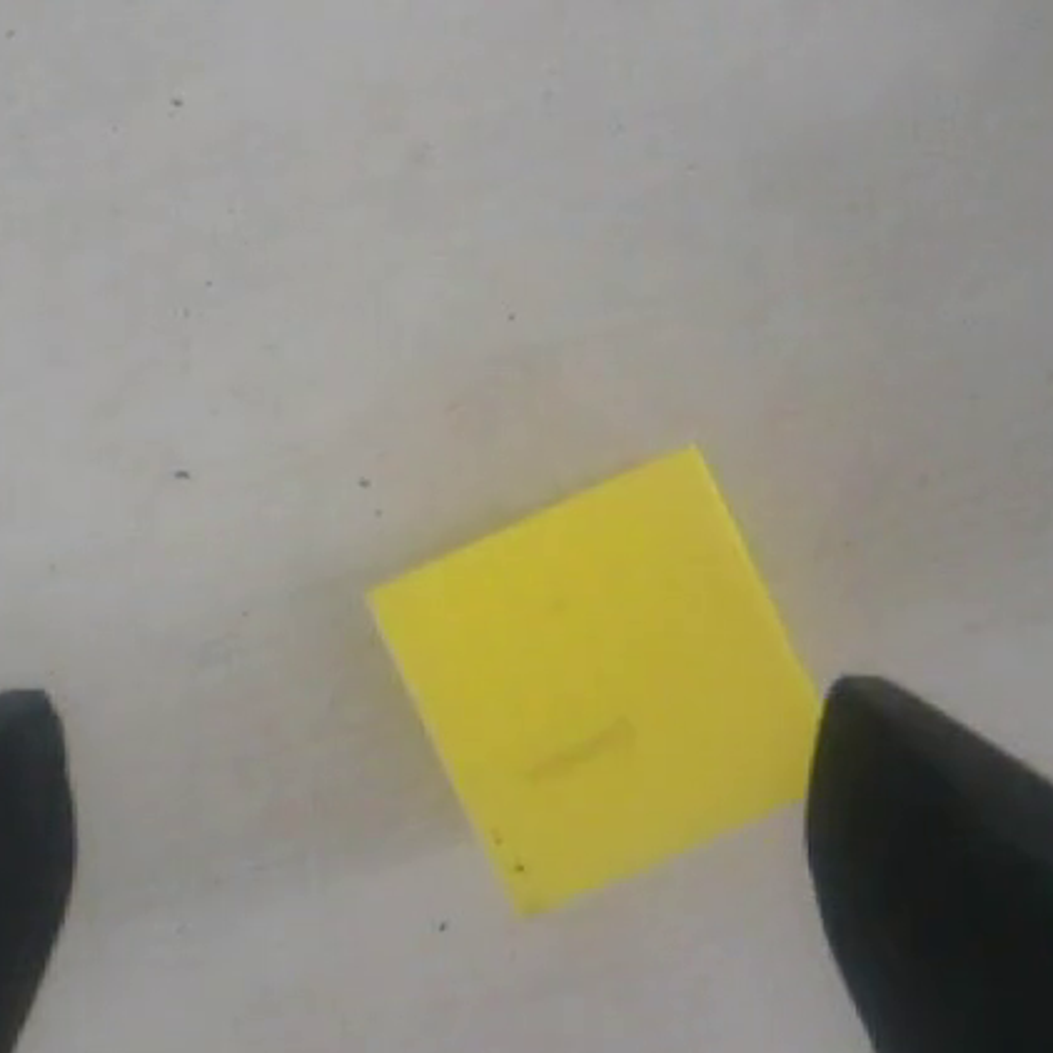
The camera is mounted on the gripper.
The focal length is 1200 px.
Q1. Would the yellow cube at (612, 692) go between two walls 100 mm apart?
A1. Yes

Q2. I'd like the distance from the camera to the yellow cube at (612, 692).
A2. 0.196 m

